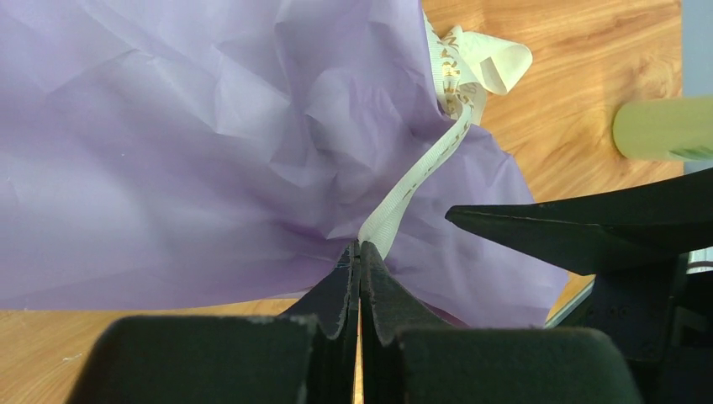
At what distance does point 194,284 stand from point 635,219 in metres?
0.191

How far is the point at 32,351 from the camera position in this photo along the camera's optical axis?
16.0 cm

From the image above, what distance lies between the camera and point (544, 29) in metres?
0.310

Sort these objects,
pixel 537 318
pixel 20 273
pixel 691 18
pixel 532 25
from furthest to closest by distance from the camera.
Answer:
pixel 691 18 > pixel 532 25 > pixel 537 318 > pixel 20 273

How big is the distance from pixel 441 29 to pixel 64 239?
0.250 m

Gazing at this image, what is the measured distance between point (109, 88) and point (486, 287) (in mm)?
226

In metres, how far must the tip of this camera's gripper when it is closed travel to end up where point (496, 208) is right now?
0.065

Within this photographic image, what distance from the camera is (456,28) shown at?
0.250 m

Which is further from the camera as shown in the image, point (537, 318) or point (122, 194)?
point (537, 318)

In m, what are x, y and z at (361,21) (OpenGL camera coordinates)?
(-0.001, 0.096, -0.188)

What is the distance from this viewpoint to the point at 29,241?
152 millimetres

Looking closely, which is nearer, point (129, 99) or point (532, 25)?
point (129, 99)

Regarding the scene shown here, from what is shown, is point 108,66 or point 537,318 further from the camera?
point 537,318

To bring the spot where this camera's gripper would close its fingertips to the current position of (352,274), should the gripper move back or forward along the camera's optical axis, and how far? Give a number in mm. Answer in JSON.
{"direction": "back", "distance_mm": 45}

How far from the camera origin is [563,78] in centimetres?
33.3

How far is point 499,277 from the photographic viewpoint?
9.04 inches

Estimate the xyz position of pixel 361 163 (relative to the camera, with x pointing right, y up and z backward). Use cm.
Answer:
(-0.1, 2.1, -18.7)

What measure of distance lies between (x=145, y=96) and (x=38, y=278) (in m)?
0.092

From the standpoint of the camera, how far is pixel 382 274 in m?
0.105

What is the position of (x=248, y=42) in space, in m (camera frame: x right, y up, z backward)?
(-0.058, 0.082, -0.183)

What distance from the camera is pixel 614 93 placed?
1.245ft

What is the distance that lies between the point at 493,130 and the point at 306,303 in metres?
0.254

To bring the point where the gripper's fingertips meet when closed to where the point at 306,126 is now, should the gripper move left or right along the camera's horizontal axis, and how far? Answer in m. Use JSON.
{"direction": "left", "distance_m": 0.028}

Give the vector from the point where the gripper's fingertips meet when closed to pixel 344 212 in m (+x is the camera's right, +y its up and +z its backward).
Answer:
(-0.009, 0.014, -0.042)

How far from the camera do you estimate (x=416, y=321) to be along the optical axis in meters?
0.074

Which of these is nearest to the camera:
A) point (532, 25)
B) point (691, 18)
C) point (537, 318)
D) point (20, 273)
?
point (20, 273)

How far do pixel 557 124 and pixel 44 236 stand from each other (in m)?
0.377
